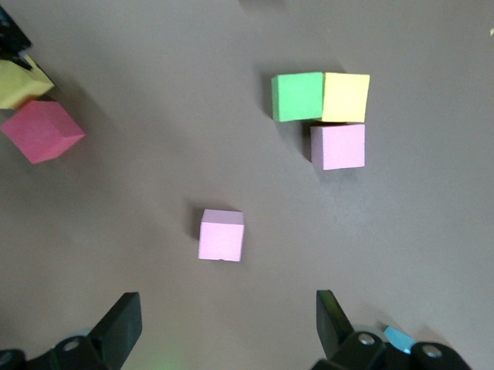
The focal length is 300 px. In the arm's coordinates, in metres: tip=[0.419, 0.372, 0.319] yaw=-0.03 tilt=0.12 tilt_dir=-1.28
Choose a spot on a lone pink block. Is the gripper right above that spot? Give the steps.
Lone pink block: at (221, 235)
Spot straight below the gripper: (231, 176)
Gap right in the image ≈ -0.017 m
Gap up in the image ≈ -0.076 m
Image right, in the arm's axes = (cos(yaw), sin(yaw)) = (cos(-0.03), sin(-0.03)) = (1.000, -0.030)
Image up, in the arm's axes = (-sin(yaw), cos(yaw)) = (0.030, 1.000)
Move = gap right × image right + gap up × image up = -0.017 × (1.000, -0.030) + (-0.076) × (0.030, 1.000) = (-0.019, -0.075) m
Target = tip + move = (0.419, 0.372) + (-0.019, -0.075) = (0.400, 0.297) m
Distance to move = √((-0.019)² + (-0.075)²) = 0.077 m
Lined up (within 0.02 m)? 0.077 ≥ 0.02, so no
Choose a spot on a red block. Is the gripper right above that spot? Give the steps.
Red block: at (42, 131)
Spot straight below the gripper: (231, 176)
Gap right in the image ≈ -0.246 m
Gap up in the image ≈ 0.080 m
Image right, in the arm's axes = (cos(yaw), sin(yaw)) = (cos(-0.03), sin(-0.03)) = (1.000, -0.030)
Image up, in the arm's axes = (-sin(yaw), cos(yaw)) = (0.030, 1.000)
Move = gap right × image right + gap up × image up = -0.246 × (1.000, -0.030) + 0.080 × (0.030, 1.000) = (-0.244, 0.087) m
Target = tip + move = (0.419, 0.372) + (-0.244, 0.087) = (0.175, 0.459) m
Distance to move = √((-0.244)² + 0.087²) = 0.259 m
Lined up (within 0.02 m)? 0.259 ≥ 0.02, so no
